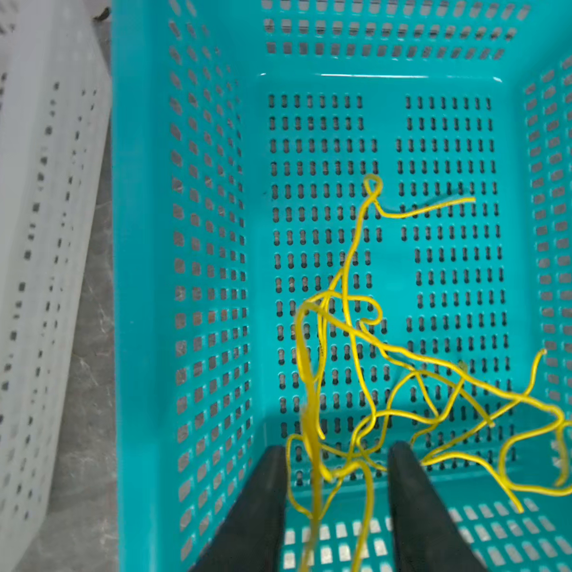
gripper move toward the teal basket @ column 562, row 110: right by 0.146 metres; up by 0.087 metres; forward by 0.161 metres
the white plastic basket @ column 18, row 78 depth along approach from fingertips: 0.077 metres
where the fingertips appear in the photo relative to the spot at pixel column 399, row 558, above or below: above
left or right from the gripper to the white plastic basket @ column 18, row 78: left
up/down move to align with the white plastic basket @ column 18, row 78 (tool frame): up by 0.097 metres
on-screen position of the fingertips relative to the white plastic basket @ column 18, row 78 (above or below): below
